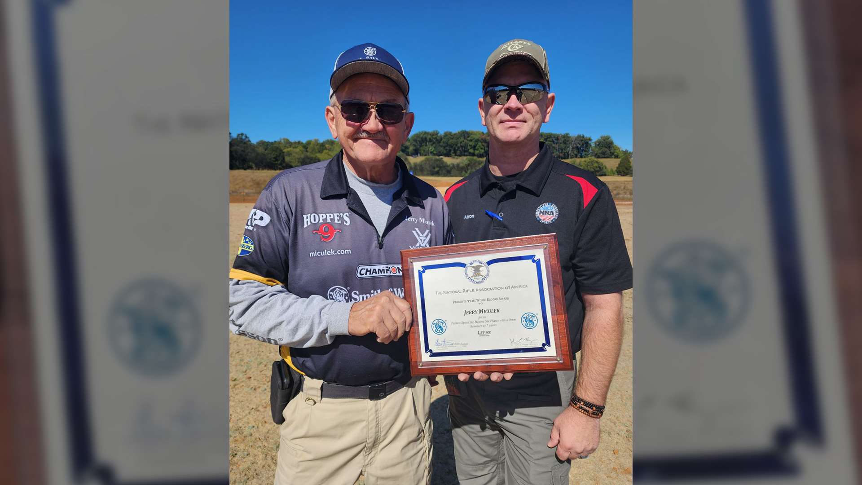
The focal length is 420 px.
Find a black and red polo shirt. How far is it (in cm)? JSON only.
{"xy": [550, 214], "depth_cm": 100.7}
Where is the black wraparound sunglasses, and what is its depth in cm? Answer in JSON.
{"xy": [366, 110], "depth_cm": 96.2}
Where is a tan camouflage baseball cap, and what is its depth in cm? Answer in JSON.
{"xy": [518, 55], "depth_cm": 104.3}
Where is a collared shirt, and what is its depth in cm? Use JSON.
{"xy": [327, 270], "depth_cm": 91.7}
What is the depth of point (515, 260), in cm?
86.1
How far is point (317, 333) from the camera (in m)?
0.860
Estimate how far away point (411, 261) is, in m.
0.886
